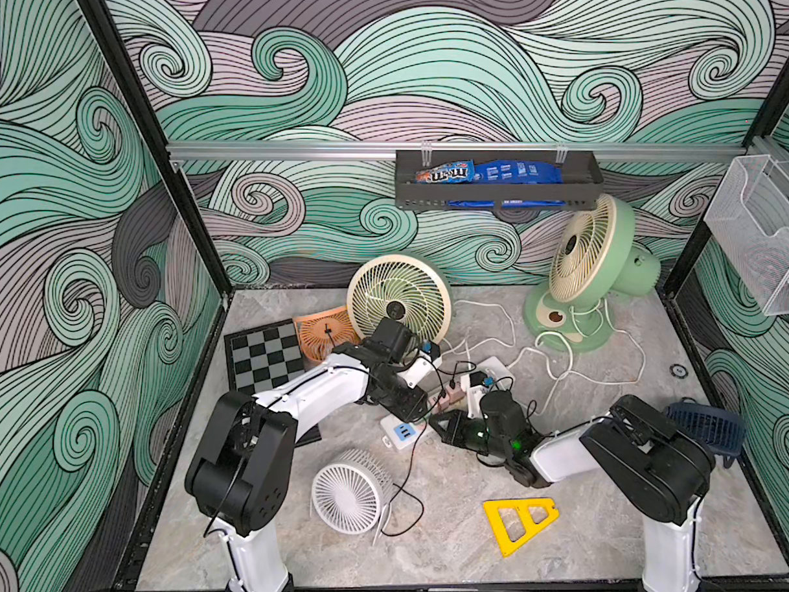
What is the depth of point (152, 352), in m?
0.960
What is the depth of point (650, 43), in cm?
84.3
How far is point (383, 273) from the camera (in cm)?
99.6
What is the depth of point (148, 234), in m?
0.944
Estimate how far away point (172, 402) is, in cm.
104.0
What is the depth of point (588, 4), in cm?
79.2
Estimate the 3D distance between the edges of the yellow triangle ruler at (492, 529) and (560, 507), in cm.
13.2
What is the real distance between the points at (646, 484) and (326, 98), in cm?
84.5
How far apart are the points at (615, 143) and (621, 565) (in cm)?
80.4
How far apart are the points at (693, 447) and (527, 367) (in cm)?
54.5
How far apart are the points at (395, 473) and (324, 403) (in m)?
0.379
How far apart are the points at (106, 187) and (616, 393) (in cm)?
107.3
